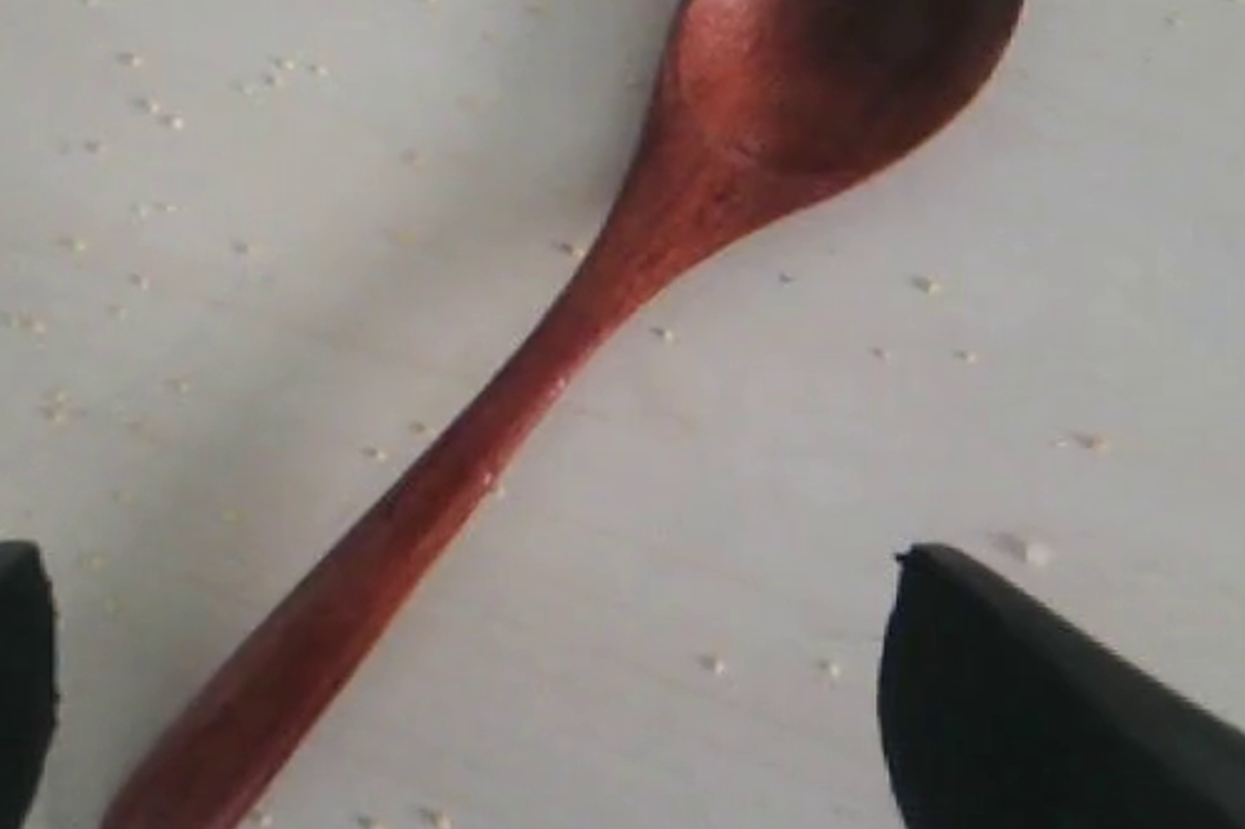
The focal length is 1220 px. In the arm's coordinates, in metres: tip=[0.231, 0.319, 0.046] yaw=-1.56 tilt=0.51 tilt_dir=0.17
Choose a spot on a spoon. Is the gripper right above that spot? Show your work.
Spoon: pixel (852, 1)
Spot straight below the gripper: (499, 585)
Gap right in the picture ≈ 0.048 m
Gap up in the picture ≈ 0.082 m
Picture right, in the arm's axes = (cos(yaw), sin(yaw)) = (cos(-1.56), sin(-1.56)) = (0.011, -1.000)
Picture up, in the arm's axes = (-sin(yaw), cos(yaw)) = (1.000, 0.011)
Move = gap right * picture right + gap up * picture up = 0.048 * (0.011, -1.000) + 0.082 * (1.000, 0.011) = (0.083, -0.047) m
New position = tip + move = (0.231, 0.319) + (0.083, -0.047) = (0.314, 0.272) m
Distance to move = sqrt(0.083^2 + (-0.047)^2) = 0.095 m
Lined up (within 0.02 m)? 0.095 >= 0.02, so no
